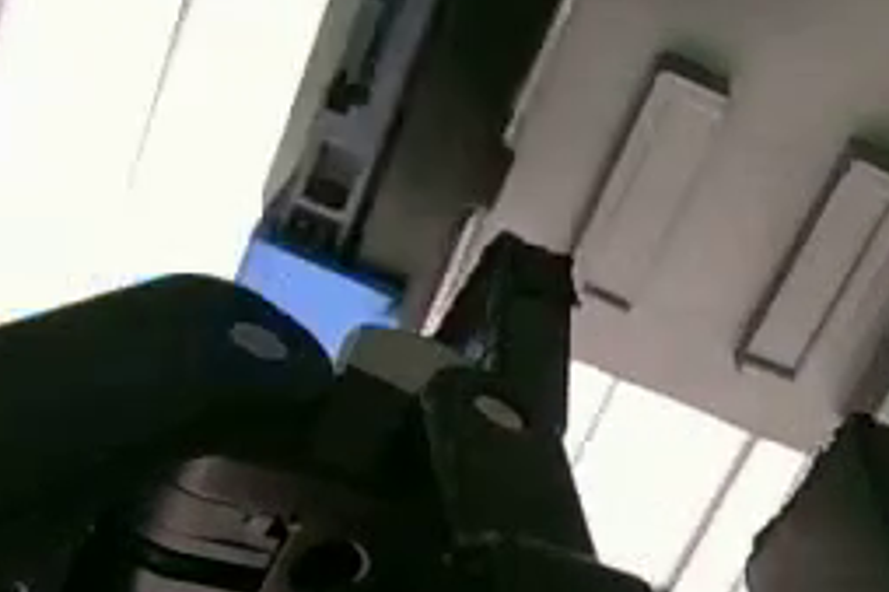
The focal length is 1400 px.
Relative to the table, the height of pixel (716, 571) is zero centimetres.
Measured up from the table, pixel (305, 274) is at sixteen centimetres.
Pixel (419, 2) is sixteen centimetres above the table.
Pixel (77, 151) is zero centimetres above the table.
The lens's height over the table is thirty-two centimetres.
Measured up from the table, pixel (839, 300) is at two centimetres.
